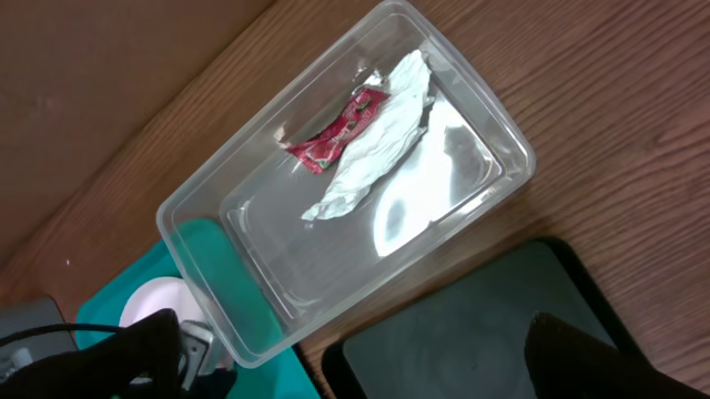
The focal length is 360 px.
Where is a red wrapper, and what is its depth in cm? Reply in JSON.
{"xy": [318, 151], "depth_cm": 38.9}
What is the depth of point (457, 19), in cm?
38.1
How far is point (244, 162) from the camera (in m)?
0.393
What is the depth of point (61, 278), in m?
0.552
